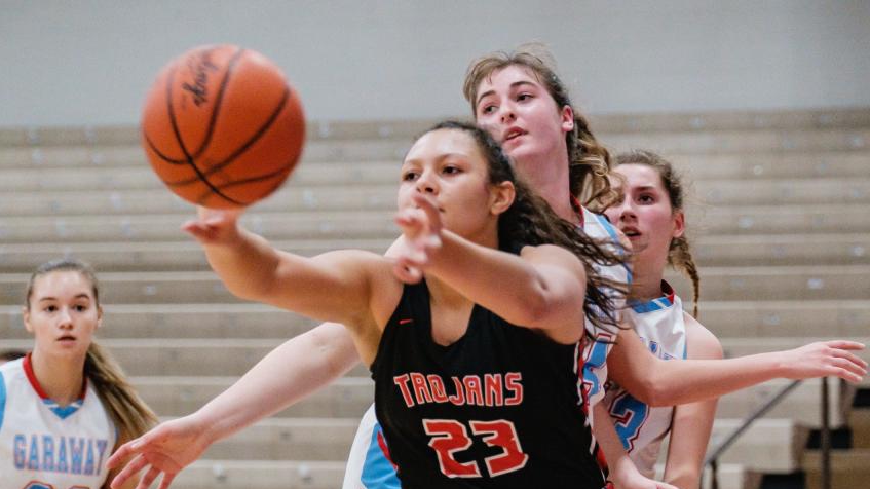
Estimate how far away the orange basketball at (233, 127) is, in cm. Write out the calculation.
Endpoints: (140, 127), (305, 127)
Physical size ≈ 28.5 cm
Size in the image = 305 − 140 = 165 px
Focal length ≈ 2500 px
Depth = focal length × physical size ÷ size in the image = 2500 × 28.5 ÷ 165 = 431.8 cm
